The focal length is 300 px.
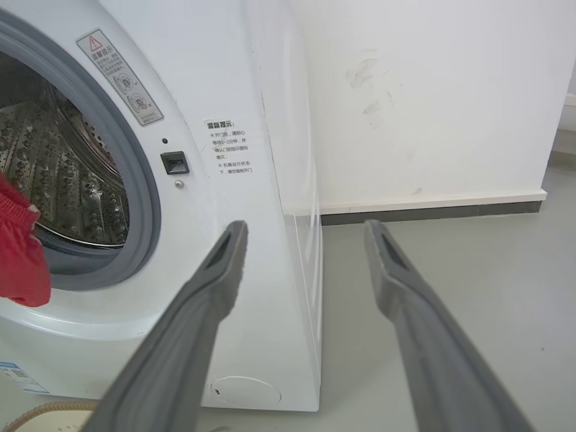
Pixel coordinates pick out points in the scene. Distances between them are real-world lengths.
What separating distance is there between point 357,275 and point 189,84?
0.688 m

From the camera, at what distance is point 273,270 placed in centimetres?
33.0

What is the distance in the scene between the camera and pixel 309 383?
1.499ft

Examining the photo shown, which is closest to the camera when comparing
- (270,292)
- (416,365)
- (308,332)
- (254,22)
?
(416,365)

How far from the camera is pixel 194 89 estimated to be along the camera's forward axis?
23.3 cm

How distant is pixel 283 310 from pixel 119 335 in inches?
10.23

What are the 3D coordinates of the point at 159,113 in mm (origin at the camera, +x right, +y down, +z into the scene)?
(-115, -93, 268)

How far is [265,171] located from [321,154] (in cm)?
66.6

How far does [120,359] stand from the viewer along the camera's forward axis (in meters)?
0.476

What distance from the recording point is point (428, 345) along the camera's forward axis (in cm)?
6.7

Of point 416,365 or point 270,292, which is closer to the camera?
point 416,365

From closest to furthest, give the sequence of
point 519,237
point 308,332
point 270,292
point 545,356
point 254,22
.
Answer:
point 254,22 < point 270,292 < point 308,332 < point 545,356 < point 519,237

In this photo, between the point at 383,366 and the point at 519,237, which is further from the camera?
the point at 519,237

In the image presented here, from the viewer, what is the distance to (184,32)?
0.213m

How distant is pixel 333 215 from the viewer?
1016 millimetres

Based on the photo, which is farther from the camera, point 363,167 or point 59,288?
point 363,167

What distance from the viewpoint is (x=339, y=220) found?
3.362 feet

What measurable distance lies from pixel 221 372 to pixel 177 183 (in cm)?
31.9

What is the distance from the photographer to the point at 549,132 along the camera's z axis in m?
0.771

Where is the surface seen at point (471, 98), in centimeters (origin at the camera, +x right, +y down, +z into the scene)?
(48.9, -31.4, 75.8)

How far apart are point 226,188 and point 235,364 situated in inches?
11.80

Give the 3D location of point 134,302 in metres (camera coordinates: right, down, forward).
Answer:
(-0.214, 0.120, 0.421)

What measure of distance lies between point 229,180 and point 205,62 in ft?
0.320
